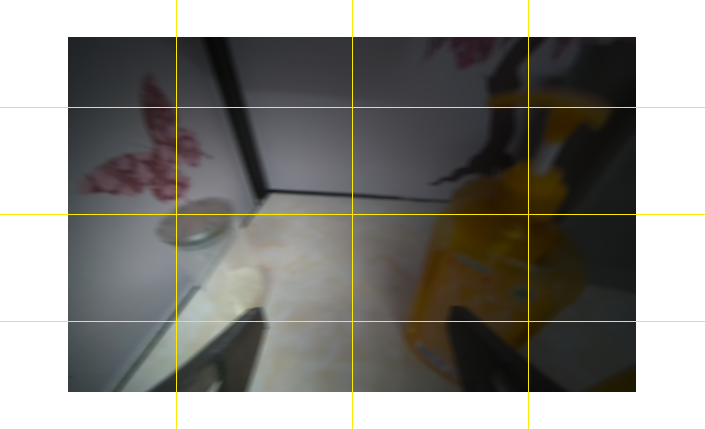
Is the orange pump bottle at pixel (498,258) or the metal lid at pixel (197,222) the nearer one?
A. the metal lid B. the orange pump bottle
B.
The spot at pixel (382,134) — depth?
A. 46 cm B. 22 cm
A.
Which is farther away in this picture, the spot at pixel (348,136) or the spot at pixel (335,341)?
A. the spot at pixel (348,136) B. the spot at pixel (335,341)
A.
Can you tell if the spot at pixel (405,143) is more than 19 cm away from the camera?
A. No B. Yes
B.
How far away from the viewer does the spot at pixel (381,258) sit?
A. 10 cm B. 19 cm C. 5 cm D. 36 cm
D.
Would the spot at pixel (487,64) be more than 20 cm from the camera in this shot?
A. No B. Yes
B.
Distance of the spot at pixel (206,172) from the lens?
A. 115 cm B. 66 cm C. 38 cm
C.
